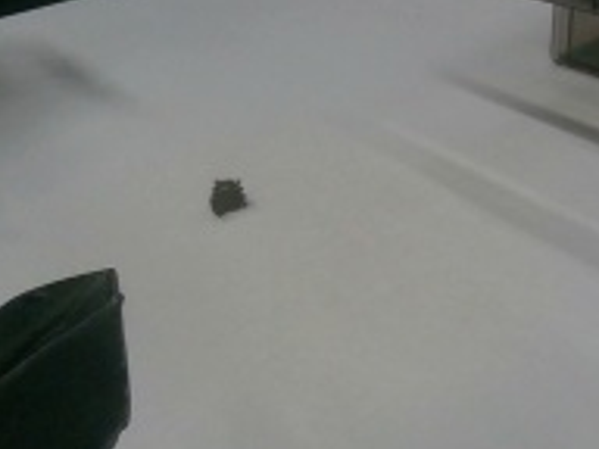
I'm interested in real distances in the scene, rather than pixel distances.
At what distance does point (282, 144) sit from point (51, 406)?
0.849ft

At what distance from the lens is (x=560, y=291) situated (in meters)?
0.208

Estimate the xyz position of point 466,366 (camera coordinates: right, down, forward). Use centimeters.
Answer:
(4.9, 4.1, 19.1)

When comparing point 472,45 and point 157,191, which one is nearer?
point 157,191

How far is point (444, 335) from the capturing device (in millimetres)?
203

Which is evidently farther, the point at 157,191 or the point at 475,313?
the point at 157,191

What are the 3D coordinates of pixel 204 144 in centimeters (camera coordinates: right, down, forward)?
(-4.3, -3.7, 33.2)

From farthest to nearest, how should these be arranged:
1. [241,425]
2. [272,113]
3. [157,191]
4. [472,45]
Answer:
[472,45] → [272,113] → [157,191] → [241,425]

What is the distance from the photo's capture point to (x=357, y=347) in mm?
206

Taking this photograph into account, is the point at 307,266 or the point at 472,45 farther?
the point at 472,45

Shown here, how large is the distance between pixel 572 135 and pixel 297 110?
0.135m

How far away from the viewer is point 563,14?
0.328 meters

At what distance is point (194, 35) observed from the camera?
0.457 m

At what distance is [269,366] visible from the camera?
0.677 ft

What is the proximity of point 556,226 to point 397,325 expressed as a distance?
0.244 ft

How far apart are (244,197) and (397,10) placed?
22.6 cm

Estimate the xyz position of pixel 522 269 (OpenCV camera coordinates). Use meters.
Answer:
(0.075, 0.015, 0.221)

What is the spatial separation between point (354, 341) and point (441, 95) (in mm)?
173

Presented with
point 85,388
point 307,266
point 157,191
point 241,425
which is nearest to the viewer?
point 85,388

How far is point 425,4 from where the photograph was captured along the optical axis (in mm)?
450

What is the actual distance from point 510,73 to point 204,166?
0.163m

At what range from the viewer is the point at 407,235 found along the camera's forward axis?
247 mm

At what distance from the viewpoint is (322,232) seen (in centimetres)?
25.8
